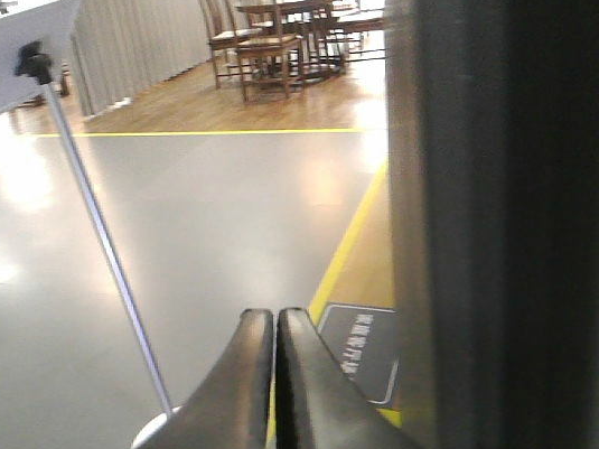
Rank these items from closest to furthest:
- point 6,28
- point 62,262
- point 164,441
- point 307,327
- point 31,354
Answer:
point 164,441
point 307,327
point 6,28
point 31,354
point 62,262

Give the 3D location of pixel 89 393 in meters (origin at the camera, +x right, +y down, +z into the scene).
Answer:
(-0.679, 0.546, 1.795)

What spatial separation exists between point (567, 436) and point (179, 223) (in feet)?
9.274

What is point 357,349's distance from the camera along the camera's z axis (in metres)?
1.799

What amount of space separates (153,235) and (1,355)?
0.939 meters

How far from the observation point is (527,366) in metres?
0.142

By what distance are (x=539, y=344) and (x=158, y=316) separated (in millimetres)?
2111

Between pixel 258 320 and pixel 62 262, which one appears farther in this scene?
pixel 62 262

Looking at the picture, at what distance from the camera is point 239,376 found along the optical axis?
0.088m

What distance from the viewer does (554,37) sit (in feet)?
0.380

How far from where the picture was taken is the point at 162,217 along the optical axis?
2.992 metres

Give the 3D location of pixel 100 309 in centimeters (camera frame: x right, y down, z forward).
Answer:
(-80.9, 34.5, 224.4)

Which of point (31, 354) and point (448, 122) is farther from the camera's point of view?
point (31, 354)

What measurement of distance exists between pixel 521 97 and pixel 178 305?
84.91 inches

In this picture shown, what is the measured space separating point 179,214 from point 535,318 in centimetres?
295.3

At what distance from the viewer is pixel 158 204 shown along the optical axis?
3168 mm

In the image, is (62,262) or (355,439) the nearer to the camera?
(355,439)

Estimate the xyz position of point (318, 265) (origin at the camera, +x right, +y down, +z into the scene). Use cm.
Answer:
(7.8, 17.0, 229.3)

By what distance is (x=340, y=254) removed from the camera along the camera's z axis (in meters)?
2.348

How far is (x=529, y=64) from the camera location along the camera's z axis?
120 millimetres

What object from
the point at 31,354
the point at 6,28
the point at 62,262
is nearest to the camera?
the point at 6,28

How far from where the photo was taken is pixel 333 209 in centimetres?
274.9
